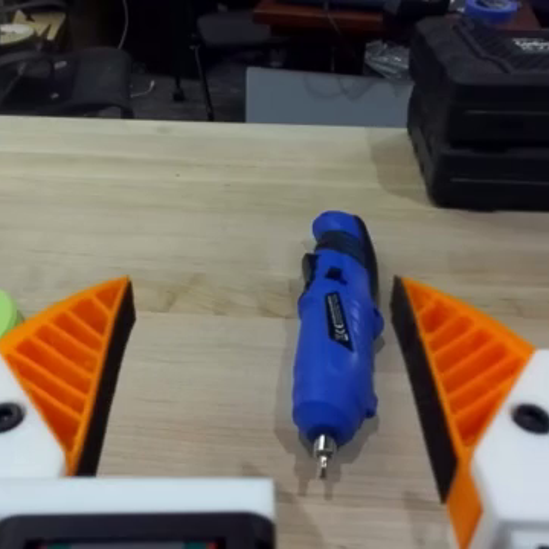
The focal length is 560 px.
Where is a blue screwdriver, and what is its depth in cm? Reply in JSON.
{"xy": [334, 398], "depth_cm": 30.0}
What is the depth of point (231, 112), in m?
2.650
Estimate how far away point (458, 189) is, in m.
0.504
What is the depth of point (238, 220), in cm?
49.9
